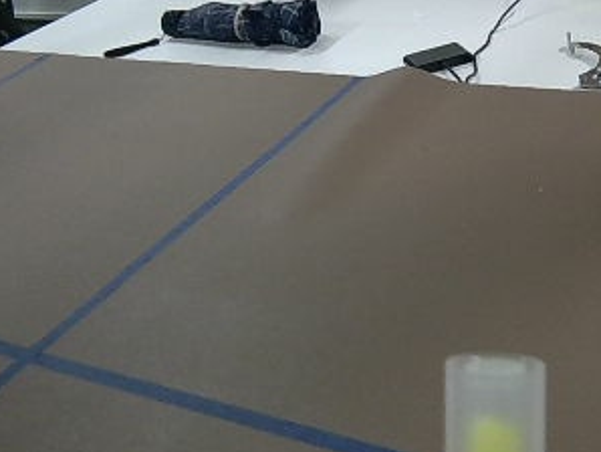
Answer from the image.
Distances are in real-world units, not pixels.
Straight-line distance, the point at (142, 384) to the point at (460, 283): 19 cm.
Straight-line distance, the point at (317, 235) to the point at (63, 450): 21 cm.
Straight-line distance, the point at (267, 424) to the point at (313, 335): 7 cm.
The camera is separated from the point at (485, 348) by 49 cm.
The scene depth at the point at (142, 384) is 53 cm.
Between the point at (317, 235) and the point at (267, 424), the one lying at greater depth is the point at (317, 235).
